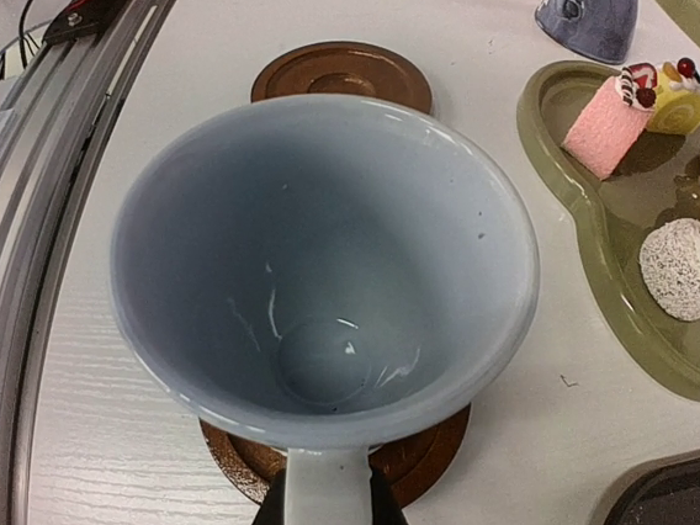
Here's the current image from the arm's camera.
So how far away from us is the metal rail located at (21, 197) in this picture? Tell me briefly.
Answer: The metal rail located at (21, 197) sits about 20.2 cm away.
Compare the depth of the point at (187, 425) and the point at (25, 170). Which is farther? Tell me briefly.
Answer: The point at (25, 170) is the farther one.
Where along the depth axis is the point at (175, 215), counting from the camera? Tell me briefly.
Answer: The camera is 8.8 cm from the point at (175, 215).
